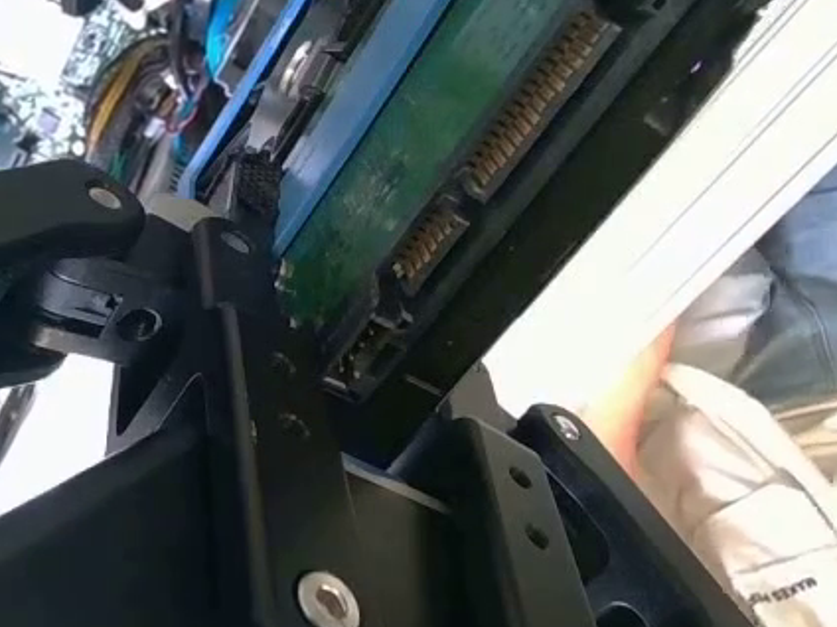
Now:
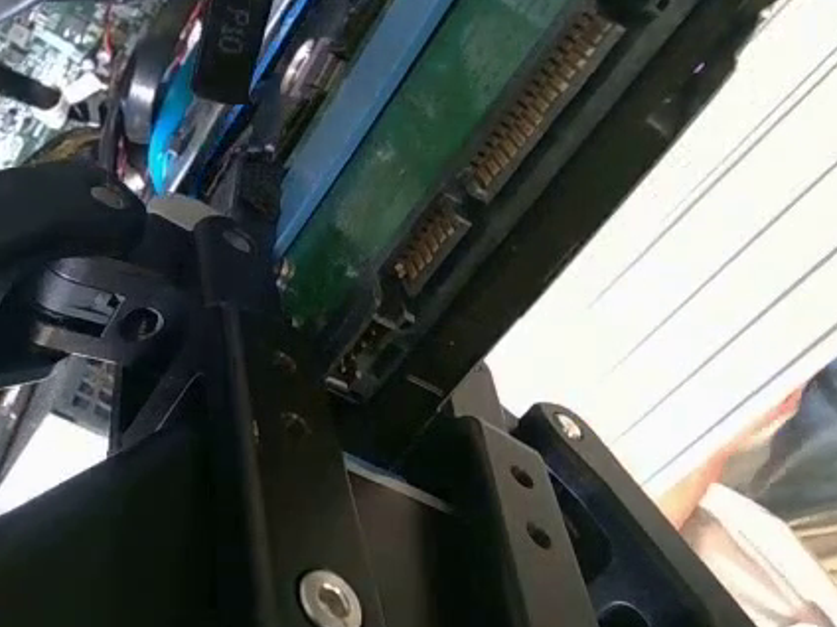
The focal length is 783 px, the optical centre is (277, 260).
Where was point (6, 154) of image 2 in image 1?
[86, 71]
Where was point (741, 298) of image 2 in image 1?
[683, 179]
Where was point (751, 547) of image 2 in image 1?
[719, 419]
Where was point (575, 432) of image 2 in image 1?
on the gripper
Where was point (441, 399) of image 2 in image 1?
on the gripper
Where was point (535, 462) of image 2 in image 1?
on the gripper
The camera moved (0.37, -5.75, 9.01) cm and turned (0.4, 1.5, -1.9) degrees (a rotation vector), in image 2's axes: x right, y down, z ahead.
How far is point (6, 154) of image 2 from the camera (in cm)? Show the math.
In image 1: (86, 71)
Lens distortion: small
Corrected for the turn = (86, 71) rotated by (-0.4, -1.5, 1.9) degrees = (71, 69)
Disparity in y = 69 - 154 = -85 px
Pixels from centre = 69 - 260 = -191 px
Depth = (focal length * move down - pixels from centre * move ahead) / disparity = (783 * (-5.75) - (-191) * 9.01) / (-85) = (-4502.25 - (-1720.91)) / (-85) = -2781.34 / (-85) = 32.7 cm
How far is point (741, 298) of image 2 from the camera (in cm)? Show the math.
In image 1: (683, 179)
Lens distortion: small
Corrected for the turn = (683, 179) rotated by (-0.4, -1.5, 1.9) degrees = (659, 199)
Disparity in y = 199 - 298 = -99 px
Pixels from centre = 199 - 260 = -61 px
Depth = (focal length * move down - pixels from centre * move ahead) / disparity = (783 * (-5.75) - (-61) * 9.01) / (-99) = (-4502.25 - (-549.61)) / (-99) = -3952.64 / (-99) = 39.9 cm
